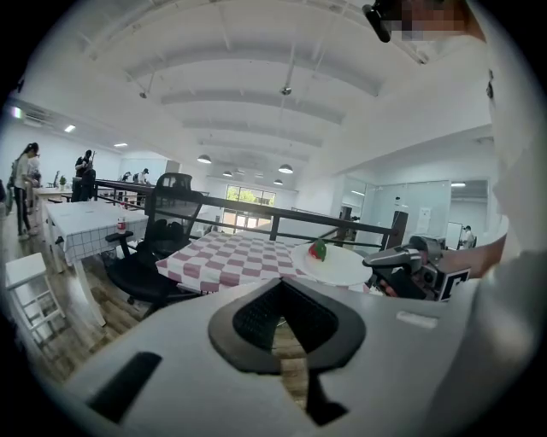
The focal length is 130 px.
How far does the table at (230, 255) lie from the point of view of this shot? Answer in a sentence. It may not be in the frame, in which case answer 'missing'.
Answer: The depth is 28.8 inches.
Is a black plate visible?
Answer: no
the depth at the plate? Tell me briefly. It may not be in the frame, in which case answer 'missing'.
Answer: 9.3 inches, roughly.
